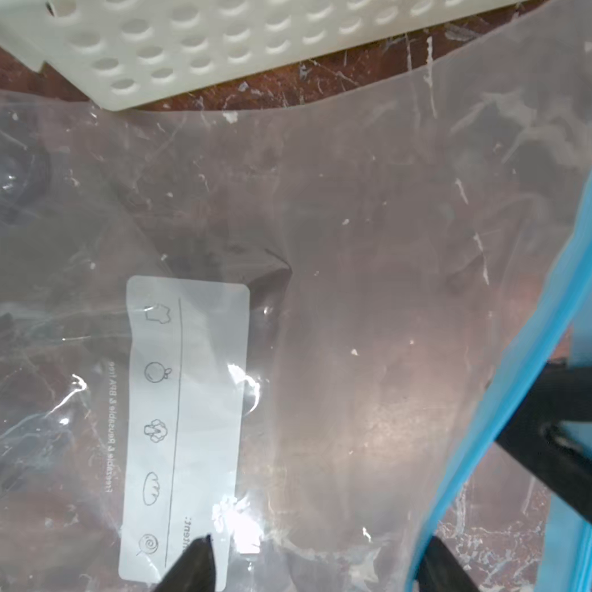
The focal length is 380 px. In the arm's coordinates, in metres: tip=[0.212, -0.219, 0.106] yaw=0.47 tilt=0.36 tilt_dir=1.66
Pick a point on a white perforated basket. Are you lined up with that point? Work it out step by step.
White perforated basket: at (134, 50)
Where the gripper would land: (289, 420)
Error right in the picture ≈ -0.051 m
Error up in the picture ≈ 0.133 m
Picture right, in the arm's axes = (cos(yaw), sin(yaw)) = (cos(0.47), sin(0.47)) = (0.892, 0.453)
Picture up, in the arm's axes = (-sin(yaw), cos(yaw)) = (-0.453, 0.892)
Move = error right × picture right + error up × picture up = -0.051 × (0.892, 0.453) + 0.133 × (-0.453, 0.892) = (-0.106, 0.096) m
Goal = tip + move = (0.212, -0.219) + (-0.106, 0.096) = (0.106, -0.123) m
Distance to move = √((-0.106)² + 0.096²) = 0.143 m
Lined up (within 0.02 m)? 0.143 ≥ 0.02, so no
